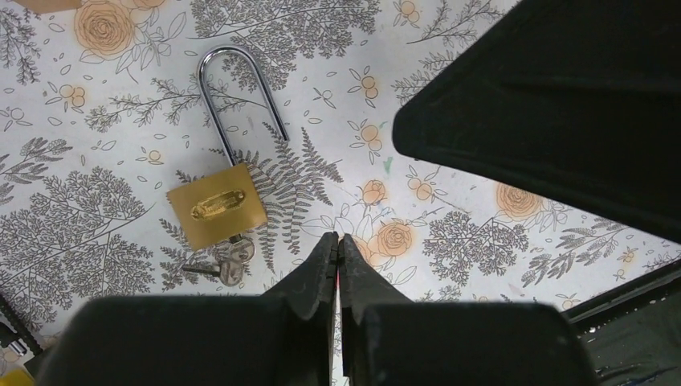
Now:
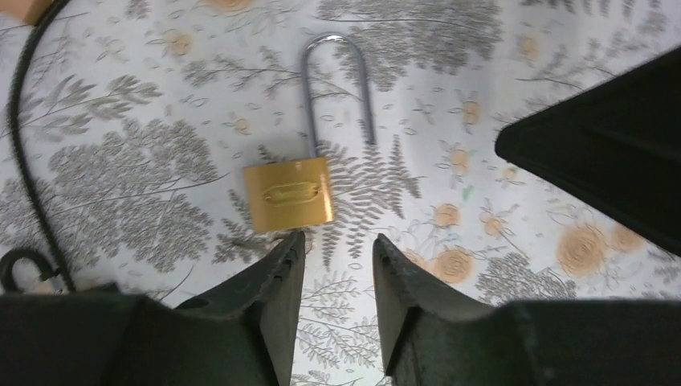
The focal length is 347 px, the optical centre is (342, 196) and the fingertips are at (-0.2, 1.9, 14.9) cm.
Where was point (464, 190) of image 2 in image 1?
[384, 163]
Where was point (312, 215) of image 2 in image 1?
[243, 222]
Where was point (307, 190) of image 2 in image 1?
[232, 199]
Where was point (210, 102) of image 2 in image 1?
[118, 143]
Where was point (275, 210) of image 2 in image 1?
[206, 225]
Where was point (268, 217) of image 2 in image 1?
[202, 234]
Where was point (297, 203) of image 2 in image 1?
[226, 213]
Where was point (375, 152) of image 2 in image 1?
[287, 149]
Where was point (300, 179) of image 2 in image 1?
[223, 190]
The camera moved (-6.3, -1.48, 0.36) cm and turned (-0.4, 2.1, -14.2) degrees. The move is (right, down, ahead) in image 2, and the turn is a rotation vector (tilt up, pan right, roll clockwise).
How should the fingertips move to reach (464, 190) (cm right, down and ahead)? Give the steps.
In image 1: (384, 163)
Lens distortion: small
With the camera's turn undone = (384, 163) rotated by (0.4, -2.1, 14.2) degrees = (378, 170)
Parallax in x = 378 - 464 = -86 px
Pixels from centre = 378 - 342 = 36 px
Depth = (focal length * move right - pixels from centre * move ahead) / parallax = (347 * (-6.3) - 36 * 0.36) / (-86) = (-2186.1 - 12.96) / (-86) = -2199.06 / (-86) = 25.6 cm
Right of the camera = (x - centre x) * depth / focal length = (464 - 342) * 25.6 / 347 = 9.0 cm
Down from the camera = (y - centre y) * depth / focal length = (190 - 196) * 25.6 / 347 = -0.4 cm
From the fingertips = (right, down, depth) - fingertips = (9.0, -0.4, 25.6) - (-0.2, 1.9, 14.9) = (9.2, -2.3, 10.7) cm
Would closing now pinch that exact spot? no
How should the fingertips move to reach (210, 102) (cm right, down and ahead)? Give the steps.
In image 1: (118, 143)
Lens distortion: small
With the camera's turn undone = (118, 143) rotated by (0.4, -2.1, 14.2) degrees = (120, 83)
Parallax in x = 120 - 210 = -90 px
Pixels from centre = 120 - 342 = -222 px
Depth = (focal length * move right - pixels from centre * move ahead) / parallax = (347 * (-6.3) - (-222) * 0.36) / (-90) = (-2186.1 - (-79.92)) / (-90) = -2106.18 / (-90) = 23.4 cm
Right of the camera = (x - centre x) * depth / focal length = (210 - 342) * 23.4 / 347 = -8.9 cm
Down from the camera = (y - centre y) * depth / focal length = (102 - 196) * 23.4 / 347 = -6.3 cm
From the fingertips = (right, down, depth) - fingertips = (-8.9, -6.3, 23.4) - (-0.2, 1.9, 14.9) = (-8.7, -8.2, 8.5) cm
Would closing now pinch that exact spot? no
